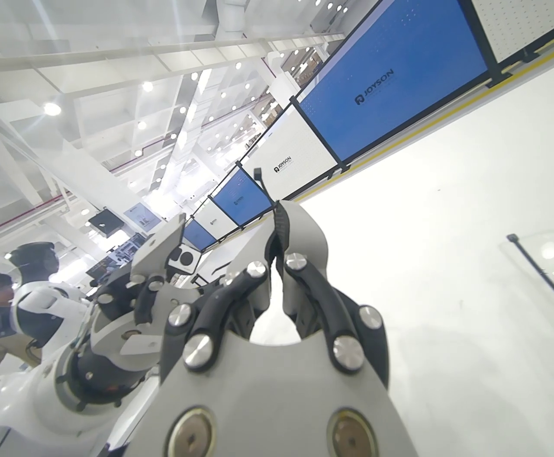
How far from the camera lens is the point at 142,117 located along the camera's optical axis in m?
5.91

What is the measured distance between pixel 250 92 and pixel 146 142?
13.598ft

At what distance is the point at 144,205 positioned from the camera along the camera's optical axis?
4565 mm

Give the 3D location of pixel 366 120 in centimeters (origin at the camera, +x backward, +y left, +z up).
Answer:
(-208.5, -91.6, 105.0)

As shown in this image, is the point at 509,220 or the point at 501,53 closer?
the point at 509,220

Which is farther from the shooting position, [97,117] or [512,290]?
[97,117]

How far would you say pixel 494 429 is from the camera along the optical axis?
0.354 feet

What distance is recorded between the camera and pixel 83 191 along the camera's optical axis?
4285mm

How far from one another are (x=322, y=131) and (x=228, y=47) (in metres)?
6.19

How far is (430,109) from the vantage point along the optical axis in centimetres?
184.5

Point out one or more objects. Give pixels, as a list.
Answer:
- zip tie (265, 188)

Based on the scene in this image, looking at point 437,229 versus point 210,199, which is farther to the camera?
point 210,199

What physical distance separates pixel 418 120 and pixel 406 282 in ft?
7.66

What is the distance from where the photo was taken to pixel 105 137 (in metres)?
5.66

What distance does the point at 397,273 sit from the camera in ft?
0.75

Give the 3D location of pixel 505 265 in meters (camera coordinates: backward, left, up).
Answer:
(-0.163, -0.187, -0.039)

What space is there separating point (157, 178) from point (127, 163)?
986 mm

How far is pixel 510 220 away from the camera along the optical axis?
18.7 centimetres
